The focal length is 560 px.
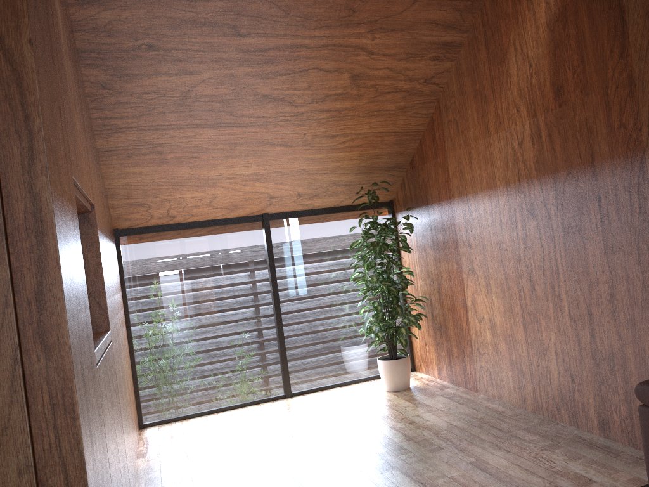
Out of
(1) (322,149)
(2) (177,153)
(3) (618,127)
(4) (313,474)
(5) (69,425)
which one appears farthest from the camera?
(1) (322,149)

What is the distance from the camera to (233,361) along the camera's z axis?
4.61m

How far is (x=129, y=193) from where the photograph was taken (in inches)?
160

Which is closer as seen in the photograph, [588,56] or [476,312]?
[588,56]

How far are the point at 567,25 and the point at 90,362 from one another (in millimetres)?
2701

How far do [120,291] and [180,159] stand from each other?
3.69 ft

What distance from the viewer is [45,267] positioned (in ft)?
4.88

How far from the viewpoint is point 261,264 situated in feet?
15.5

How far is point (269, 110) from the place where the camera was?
3.77 metres

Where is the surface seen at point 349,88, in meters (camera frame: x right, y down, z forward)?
(0.11, -1.07, 3.80)

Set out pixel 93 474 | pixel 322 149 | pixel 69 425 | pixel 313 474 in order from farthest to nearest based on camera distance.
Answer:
pixel 322 149, pixel 313 474, pixel 93 474, pixel 69 425

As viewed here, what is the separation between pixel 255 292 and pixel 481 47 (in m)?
2.56

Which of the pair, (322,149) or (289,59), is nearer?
(289,59)

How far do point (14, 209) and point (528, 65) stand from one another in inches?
108

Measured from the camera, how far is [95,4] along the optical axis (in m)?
2.84

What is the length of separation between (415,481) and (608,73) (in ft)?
7.09

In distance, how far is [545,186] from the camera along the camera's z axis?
3166mm

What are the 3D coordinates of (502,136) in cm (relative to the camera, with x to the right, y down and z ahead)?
(104, -68, 348)

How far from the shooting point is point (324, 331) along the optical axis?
487 cm

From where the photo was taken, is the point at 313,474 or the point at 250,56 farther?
the point at 250,56

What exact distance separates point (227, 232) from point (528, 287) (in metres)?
2.43

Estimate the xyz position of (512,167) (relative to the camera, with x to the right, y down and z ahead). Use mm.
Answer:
(1088, -481, 3422)

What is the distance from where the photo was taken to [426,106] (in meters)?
4.17
